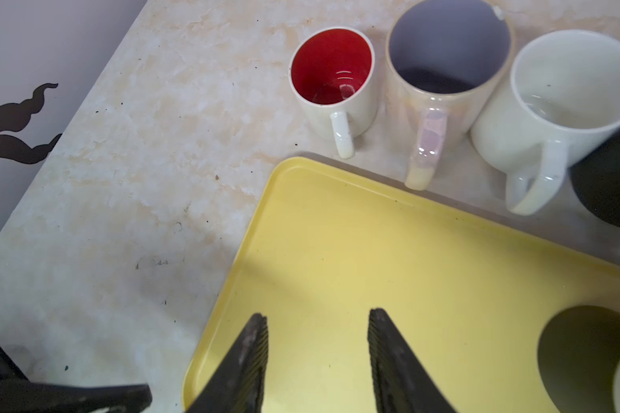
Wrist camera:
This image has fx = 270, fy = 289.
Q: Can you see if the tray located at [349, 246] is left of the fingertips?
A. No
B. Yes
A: A
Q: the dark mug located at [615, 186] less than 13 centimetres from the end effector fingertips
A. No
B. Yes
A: A
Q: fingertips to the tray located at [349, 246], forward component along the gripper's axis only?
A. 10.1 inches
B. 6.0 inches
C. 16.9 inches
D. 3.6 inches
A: B
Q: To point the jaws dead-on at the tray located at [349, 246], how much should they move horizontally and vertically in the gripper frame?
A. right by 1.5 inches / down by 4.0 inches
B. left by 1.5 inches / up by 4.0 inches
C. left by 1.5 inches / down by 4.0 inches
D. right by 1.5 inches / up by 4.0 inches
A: A
